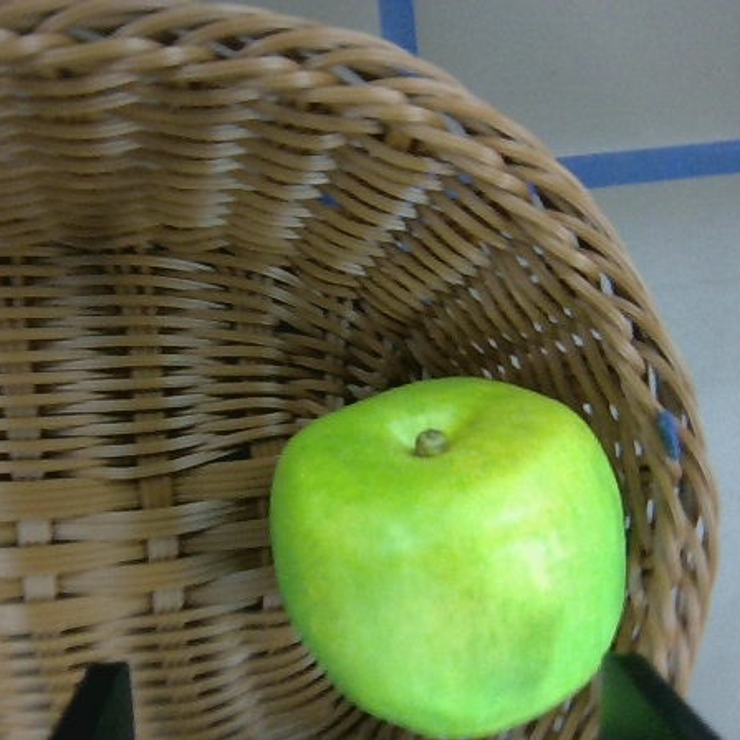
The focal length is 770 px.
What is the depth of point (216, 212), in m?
0.194
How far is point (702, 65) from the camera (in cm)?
23.2
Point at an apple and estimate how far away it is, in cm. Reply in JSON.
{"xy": [452, 553], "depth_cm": 15.1}
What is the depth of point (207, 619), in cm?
22.5
